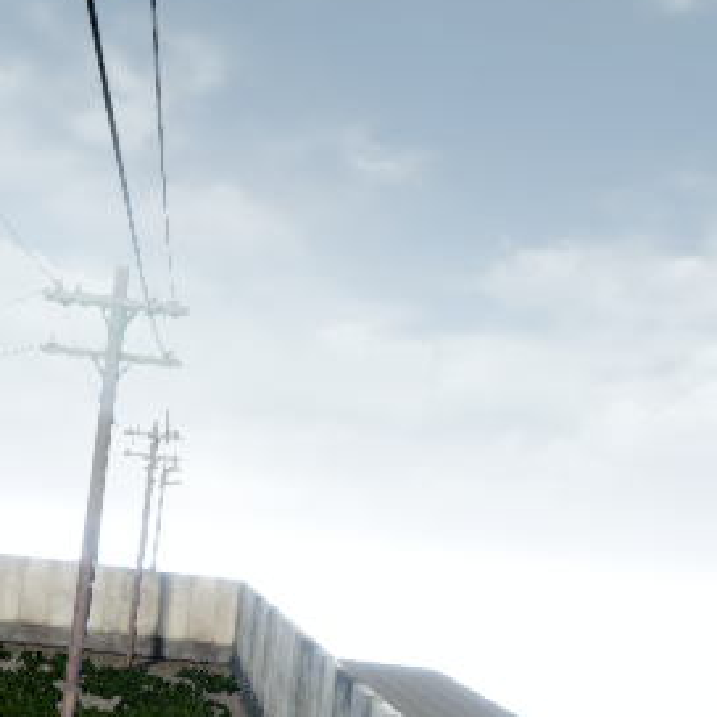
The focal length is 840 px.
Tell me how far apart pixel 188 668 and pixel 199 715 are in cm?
1057

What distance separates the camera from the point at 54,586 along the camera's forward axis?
112ft

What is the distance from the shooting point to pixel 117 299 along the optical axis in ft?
43.6

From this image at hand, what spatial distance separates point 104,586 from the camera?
34.5 m

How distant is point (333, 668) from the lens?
1405cm

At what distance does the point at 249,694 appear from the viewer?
85.4 ft

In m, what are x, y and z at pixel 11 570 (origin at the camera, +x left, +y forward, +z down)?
(15.05, 33.75, 9.34)

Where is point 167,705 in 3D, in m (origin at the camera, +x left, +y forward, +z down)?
(5.90, 24.29, 10.77)

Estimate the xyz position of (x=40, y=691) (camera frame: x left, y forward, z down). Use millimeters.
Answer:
(9896, 24020, 10500)

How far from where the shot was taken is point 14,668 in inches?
1088

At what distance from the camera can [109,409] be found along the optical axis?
13.0 meters

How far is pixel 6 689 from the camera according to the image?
79.9 feet

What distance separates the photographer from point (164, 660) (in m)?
34.6
